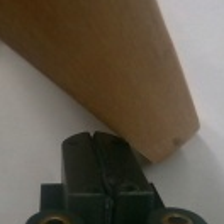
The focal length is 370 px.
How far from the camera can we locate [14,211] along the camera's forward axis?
0.12 metres

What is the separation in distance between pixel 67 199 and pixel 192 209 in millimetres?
63

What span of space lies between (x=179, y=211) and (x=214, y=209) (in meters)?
0.06

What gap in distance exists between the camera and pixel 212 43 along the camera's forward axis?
0.17 meters

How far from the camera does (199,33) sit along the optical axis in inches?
6.64

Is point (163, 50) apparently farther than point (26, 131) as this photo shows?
No

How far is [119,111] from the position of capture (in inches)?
3.14

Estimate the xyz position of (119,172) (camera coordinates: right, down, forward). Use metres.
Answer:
(0.002, 0.014, 0.086)

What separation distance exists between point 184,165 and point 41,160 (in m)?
0.05

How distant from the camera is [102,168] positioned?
0.289ft

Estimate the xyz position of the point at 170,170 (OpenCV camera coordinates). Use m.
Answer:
(0.020, 0.021, 0.134)

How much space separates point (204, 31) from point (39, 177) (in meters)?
0.10

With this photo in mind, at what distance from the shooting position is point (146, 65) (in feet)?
0.24

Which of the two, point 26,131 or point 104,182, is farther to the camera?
point 26,131

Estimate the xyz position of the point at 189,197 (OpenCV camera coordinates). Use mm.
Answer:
(26, 30, 129)

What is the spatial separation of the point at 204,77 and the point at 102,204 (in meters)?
0.09

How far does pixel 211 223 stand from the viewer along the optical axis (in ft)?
0.41

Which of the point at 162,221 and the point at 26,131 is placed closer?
the point at 162,221

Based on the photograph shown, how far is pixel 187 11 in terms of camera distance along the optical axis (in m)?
0.17

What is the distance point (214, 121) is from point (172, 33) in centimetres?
4.6

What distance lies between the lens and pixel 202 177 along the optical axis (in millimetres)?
134
